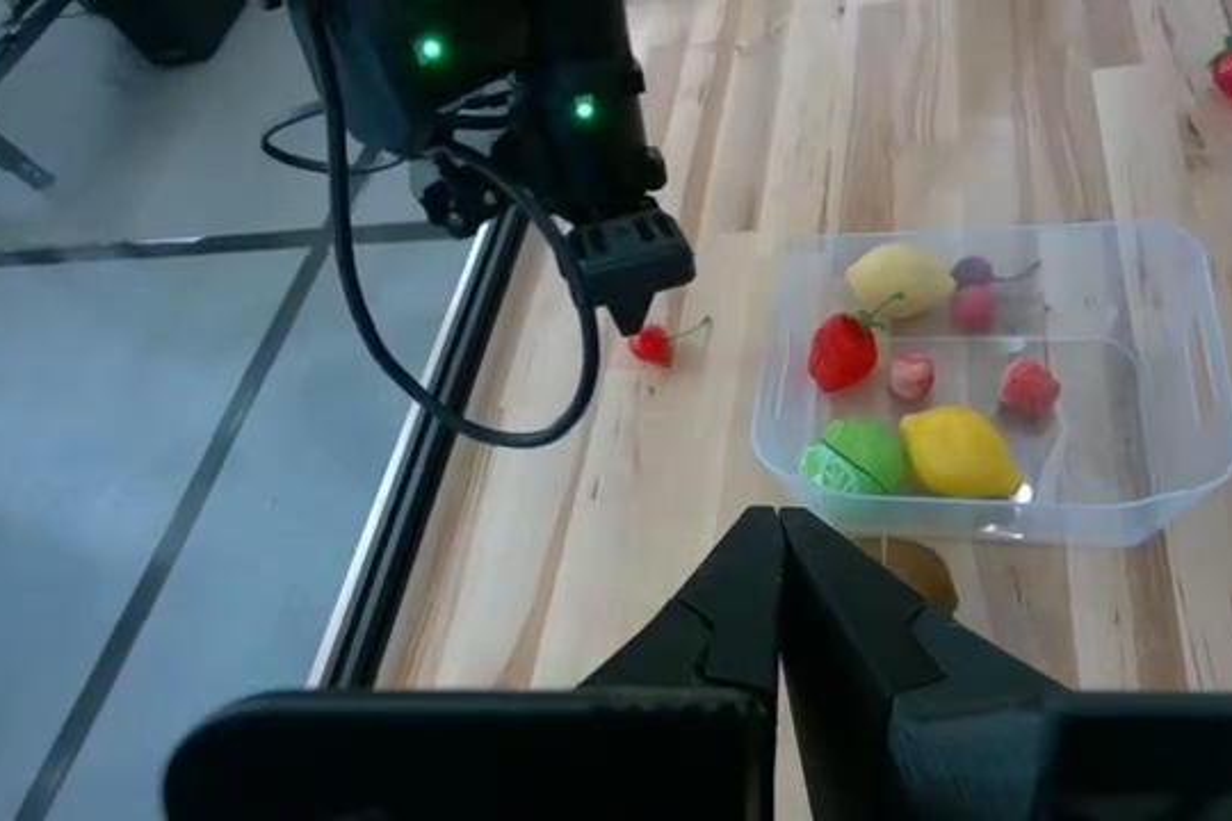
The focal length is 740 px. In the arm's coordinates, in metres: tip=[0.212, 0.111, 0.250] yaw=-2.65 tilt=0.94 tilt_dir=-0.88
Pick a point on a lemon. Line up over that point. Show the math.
Lemon: pixel (961, 448)
Where the gripper would land: (901, 767)
Offset right in the picture ≈ 0.048 m
Offset up in the picture ≈ 0.136 m
Picture right, in the arm's axes = (cos(yaw), sin(yaw)) = (cos(-2.65), sin(-2.65)) = (-0.882, -0.472)
Picture up, in the arm's axes = (-sin(yaw), cos(yaw)) = (0.472, -0.882)
Move = offset right × picture right + offset up × picture up = 0.048 × (-0.882, -0.472) + 0.136 × (0.472, -0.882) = (0.022, -0.143) m
New position = tip + move = (0.212, 0.111) + (0.022, -0.143) = (0.234, -0.032) m
Distance to move = √(0.022² + (-0.143)²) = 0.145 m
Already lined up (within 0.02 m)? 0.145 ≥ 0.02, so no
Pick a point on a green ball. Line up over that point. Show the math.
Green ball: pixel (854, 459)
Where the gripper would land: (901, 767)
Offset right in the picture ≈ -0.004 m
Offset up in the picture ≈ 0.137 m
Picture right, in the arm's axes = (cos(yaw), sin(yaw)) = (cos(-2.65), sin(-2.65)) = (-0.882, -0.472)
Picture up, in the arm's axes = (-sin(yaw), cos(yaw)) = (0.472, -0.882)
Move = offset right × picture right + offset up × picture up = -0.004 × (-0.882, -0.472) + 0.137 × (0.472, -0.882) = (0.068, -0.119) m
New position = tip + move = (0.212, 0.111) + (0.068, -0.119) = (0.280, -0.008) m
Distance to move = √(0.068² + (-0.119)²) = 0.137 m
Already lined up (within 0.02 m)? 0.137 ≥ 0.02, so no
